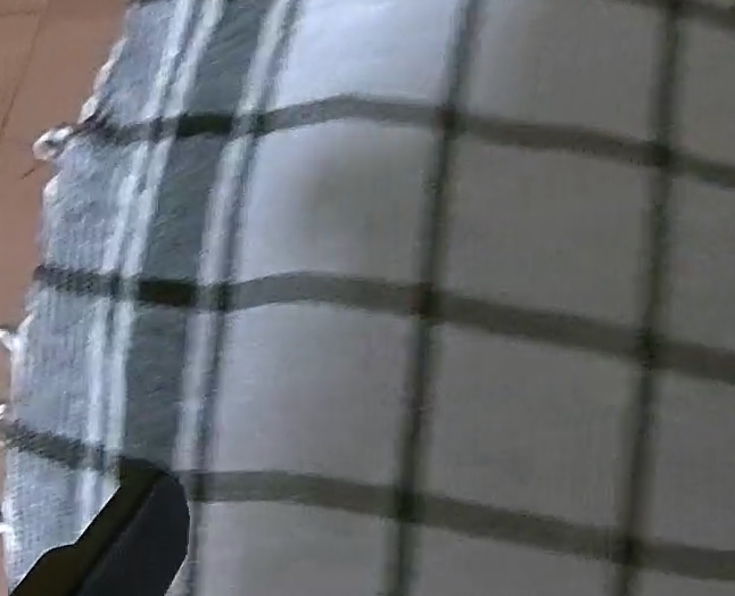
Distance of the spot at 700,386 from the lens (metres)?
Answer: approximately 0.164 m
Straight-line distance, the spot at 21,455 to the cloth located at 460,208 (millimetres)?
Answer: approximately 161 mm
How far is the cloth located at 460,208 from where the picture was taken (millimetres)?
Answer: approximately 187 mm
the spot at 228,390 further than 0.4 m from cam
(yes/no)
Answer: no
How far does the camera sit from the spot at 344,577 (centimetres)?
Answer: approximately 17.6 cm
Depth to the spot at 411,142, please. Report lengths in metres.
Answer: approximately 0.193 m
